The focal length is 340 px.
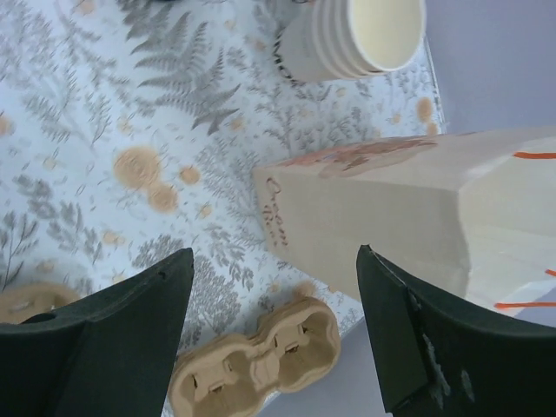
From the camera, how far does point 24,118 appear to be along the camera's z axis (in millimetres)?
302

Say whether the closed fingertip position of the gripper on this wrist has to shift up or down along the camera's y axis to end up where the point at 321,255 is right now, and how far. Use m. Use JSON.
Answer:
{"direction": "down", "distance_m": 0.023}

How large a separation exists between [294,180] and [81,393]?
28.5 cm

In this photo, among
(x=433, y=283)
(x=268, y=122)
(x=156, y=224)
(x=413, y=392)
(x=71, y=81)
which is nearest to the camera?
(x=413, y=392)

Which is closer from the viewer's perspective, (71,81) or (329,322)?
(71,81)

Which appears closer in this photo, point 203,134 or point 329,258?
point 329,258

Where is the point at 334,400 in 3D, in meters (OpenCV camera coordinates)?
(0.081, 0.274, 0.492)

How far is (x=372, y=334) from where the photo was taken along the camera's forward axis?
0.414ft

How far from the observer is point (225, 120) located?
39.4 cm

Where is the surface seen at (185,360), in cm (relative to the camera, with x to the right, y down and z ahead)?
(-9.9, 15.9, 36.3)

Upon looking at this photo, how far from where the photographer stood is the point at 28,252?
1.046 feet

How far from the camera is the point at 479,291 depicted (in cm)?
26.1

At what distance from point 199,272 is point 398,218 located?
10.11 inches

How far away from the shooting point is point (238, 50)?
38.8 cm

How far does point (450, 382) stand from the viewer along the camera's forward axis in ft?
0.23

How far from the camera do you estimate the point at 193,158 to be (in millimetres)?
382

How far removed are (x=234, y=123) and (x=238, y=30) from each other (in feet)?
0.34

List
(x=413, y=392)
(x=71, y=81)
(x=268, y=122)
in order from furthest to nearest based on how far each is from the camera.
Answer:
1. (x=268, y=122)
2. (x=71, y=81)
3. (x=413, y=392)

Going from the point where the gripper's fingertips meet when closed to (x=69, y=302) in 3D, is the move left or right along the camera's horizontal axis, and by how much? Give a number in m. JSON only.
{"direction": "left", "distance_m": 0.186}

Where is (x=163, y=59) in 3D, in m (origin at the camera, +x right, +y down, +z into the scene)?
(-0.119, -0.158, 0.351)

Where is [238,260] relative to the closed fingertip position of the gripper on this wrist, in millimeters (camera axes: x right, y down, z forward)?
(-49, 41, 281)

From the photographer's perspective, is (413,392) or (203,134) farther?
(203,134)

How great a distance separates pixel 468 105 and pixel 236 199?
1.370 ft

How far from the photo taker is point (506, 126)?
523mm

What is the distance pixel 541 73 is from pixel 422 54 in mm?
163

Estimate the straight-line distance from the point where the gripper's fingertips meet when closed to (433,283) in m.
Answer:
0.13

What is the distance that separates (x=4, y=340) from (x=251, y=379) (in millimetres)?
391
